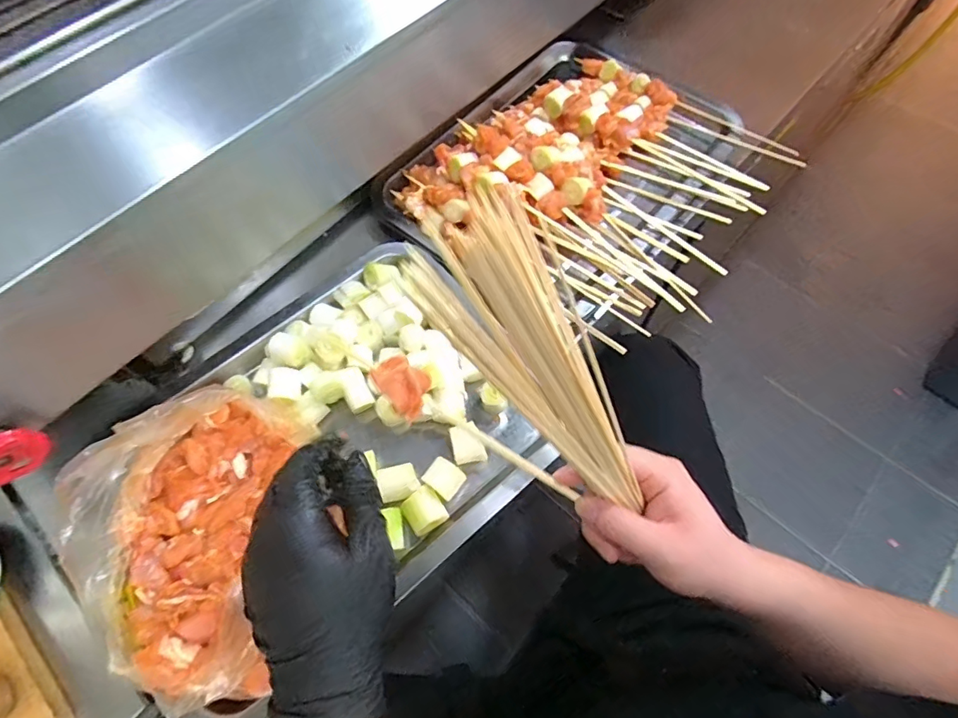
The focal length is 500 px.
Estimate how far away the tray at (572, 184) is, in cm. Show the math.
Edges: (433, 146), (709, 320)
Actual size ≈ 33.0 cm
Size in the image = √((709 − 433)² + (320 − 146)²) = 326 px
Distance from the camera = focal length × actual size / size in the image = 500 × 33.0 / 326 = 50.6 cm
